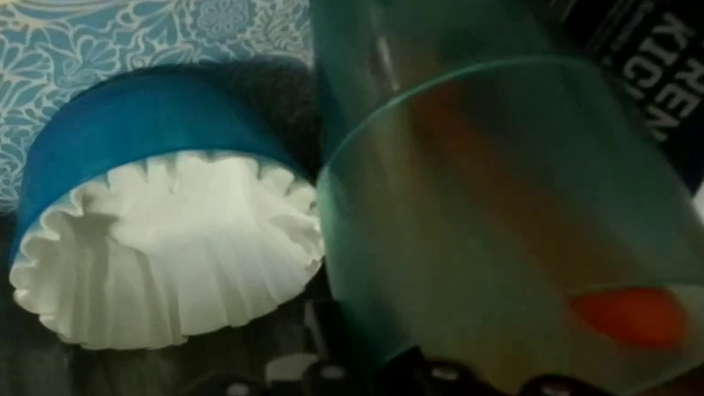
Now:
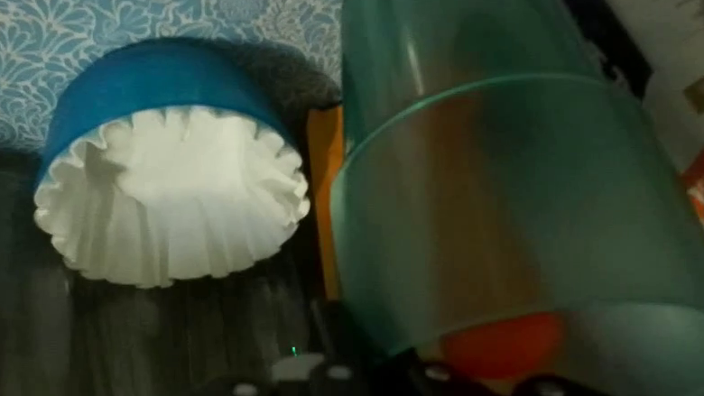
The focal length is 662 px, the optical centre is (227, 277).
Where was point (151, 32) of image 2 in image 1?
[121, 65]
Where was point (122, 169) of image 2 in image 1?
[114, 218]
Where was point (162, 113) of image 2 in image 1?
[142, 166]
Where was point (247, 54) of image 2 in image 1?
[238, 73]
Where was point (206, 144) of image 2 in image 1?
[202, 188]
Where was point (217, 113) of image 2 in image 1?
[209, 156]
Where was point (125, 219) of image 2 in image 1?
[125, 273]
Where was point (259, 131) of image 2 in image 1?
[262, 168]
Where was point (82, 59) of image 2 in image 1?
[46, 107]
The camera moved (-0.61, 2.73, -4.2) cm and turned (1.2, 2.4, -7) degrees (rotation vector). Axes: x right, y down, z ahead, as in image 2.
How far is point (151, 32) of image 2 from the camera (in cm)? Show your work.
Match in image 1: (121, 65)
Lens distortion: small
Corrected for the turn = (121, 65) rotated by (-1.2, -2.4, 7) degrees = (119, 66)
Parallax in y = 66 - 32 = 34 px
Pixels from centre = 66 - 277 = -211 px
Depth = (focal length * move down - pixels from centre * move ahead) / parallax = (662 * 2.73 - (-211) * (-4.2)) / 34 = (1807.26 - 886.2) / 34 = 921.06 / 34 = 27.1 cm
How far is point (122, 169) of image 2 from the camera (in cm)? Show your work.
Match in image 1: (114, 218)
Lens distortion: small
Corrected for the turn = (114, 218) rotated by (-1.2, -2.4, 7) degrees = (93, 216)
Parallax in y = 216 - 169 = 47 px
Pixels from centre = 216 - 277 = -61 px
Depth = (focal length * move down - pixels from centre * move ahead) / parallax = (662 * 2.73 - (-61) * (-4.2)) / 47 = (1807.26 - 256.2) / 47 = 1551.06 / 47 = 33.0 cm
